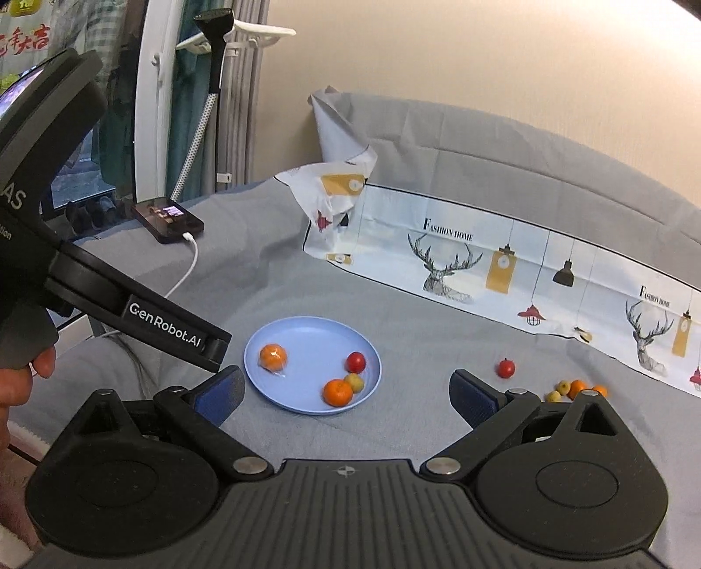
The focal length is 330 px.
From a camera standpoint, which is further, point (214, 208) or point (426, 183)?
point (426, 183)

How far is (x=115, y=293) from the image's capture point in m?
0.107

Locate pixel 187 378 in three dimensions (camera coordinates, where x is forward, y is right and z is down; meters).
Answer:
(0.406, -0.222, 0.116)

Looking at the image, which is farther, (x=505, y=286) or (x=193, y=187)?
(x=193, y=187)

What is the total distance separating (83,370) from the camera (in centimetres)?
27.8

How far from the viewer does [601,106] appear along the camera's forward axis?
58.1cm

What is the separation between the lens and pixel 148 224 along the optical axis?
421mm

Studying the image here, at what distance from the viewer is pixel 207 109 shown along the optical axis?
2.430 feet

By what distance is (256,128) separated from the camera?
1090 mm

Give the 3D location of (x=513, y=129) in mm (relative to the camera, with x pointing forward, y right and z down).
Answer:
(644, 396, -395)

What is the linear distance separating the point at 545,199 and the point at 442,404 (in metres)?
0.545

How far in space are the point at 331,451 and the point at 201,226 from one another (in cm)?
36.1

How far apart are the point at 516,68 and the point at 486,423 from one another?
973 millimetres

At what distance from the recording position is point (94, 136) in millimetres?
1556

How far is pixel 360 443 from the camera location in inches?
14.62

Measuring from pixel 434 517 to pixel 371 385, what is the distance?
1.328 feet
